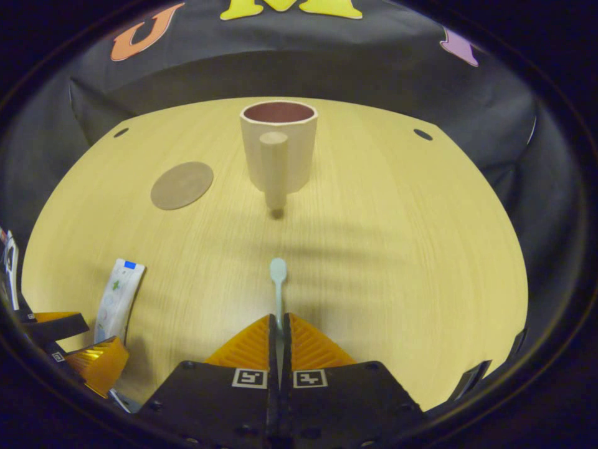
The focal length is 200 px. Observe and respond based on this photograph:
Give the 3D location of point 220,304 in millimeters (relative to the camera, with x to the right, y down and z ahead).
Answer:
(-68, 79, 154)

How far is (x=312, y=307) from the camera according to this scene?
0.160 meters

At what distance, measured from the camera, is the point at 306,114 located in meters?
0.188

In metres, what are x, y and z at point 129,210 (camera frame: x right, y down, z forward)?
(-0.233, -0.025, 0.205)

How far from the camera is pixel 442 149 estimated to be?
36.0 cm

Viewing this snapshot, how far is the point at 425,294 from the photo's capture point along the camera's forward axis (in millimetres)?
169

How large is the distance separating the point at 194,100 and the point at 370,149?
53.3cm

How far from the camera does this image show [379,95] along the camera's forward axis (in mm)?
421

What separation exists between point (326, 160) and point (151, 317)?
308mm

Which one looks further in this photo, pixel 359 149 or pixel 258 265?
pixel 359 149

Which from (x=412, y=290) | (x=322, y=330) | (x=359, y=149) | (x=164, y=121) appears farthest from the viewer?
(x=164, y=121)

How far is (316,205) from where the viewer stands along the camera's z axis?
8.88 inches

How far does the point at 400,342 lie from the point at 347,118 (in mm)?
456

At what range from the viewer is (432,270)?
0.607 ft

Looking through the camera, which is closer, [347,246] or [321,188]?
[347,246]

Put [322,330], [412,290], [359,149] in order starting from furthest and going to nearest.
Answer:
[359,149] → [412,290] → [322,330]

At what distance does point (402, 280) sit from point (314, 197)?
142 millimetres

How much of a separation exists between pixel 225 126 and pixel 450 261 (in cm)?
44.5

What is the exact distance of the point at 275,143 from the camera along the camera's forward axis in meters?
0.132

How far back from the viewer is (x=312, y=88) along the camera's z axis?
0.429 metres

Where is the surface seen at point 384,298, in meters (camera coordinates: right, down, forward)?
(0.082, 0.078, 0.167)

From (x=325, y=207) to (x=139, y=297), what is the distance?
0.760 ft

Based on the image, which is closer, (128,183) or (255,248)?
(255,248)
